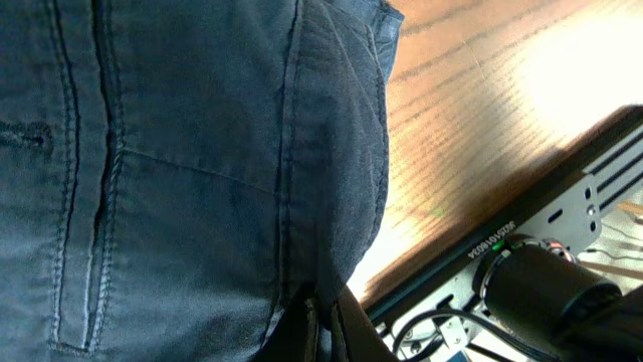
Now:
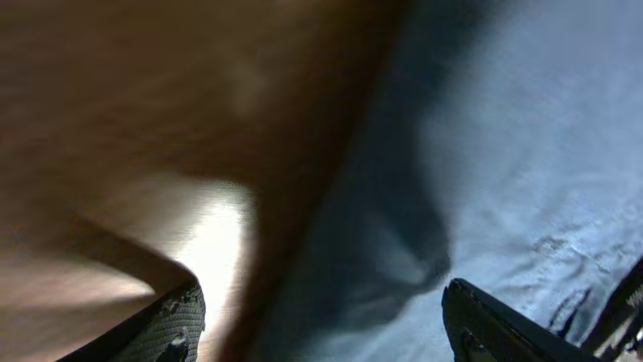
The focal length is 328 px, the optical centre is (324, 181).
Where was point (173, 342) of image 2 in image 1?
on the gripper
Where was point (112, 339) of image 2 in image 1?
on the gripper
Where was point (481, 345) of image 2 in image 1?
on the gripper
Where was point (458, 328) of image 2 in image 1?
on the gripper
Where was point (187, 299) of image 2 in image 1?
on the gripper
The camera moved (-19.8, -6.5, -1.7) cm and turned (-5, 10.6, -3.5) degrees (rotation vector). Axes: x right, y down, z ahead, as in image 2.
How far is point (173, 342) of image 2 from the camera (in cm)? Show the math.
In image 1: it moves with the camera, so can't triangulate
Depth ≈ 8.2 cm
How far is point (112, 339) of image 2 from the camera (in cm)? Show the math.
In image 1: it moves with the camera, so can't triangulate
Depth ≈ 6.1 cm
